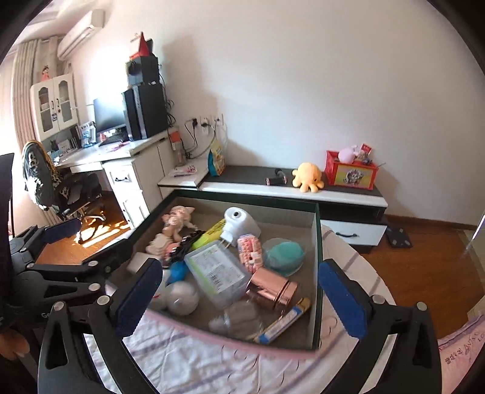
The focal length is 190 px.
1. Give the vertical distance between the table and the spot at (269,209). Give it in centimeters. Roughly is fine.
3 centimetres
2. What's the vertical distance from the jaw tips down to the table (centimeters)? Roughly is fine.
13 centimetres
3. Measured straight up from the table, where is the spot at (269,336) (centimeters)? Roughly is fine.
2 centimetres
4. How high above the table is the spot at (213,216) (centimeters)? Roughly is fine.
0 centimetres
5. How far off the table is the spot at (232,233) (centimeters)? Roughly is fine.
3 centimetres
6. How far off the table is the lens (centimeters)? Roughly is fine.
23 centimetres
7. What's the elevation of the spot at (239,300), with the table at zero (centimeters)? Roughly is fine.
3 centimetres
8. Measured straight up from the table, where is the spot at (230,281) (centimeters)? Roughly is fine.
3 centimetres
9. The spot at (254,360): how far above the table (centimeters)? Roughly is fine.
0 centimetres
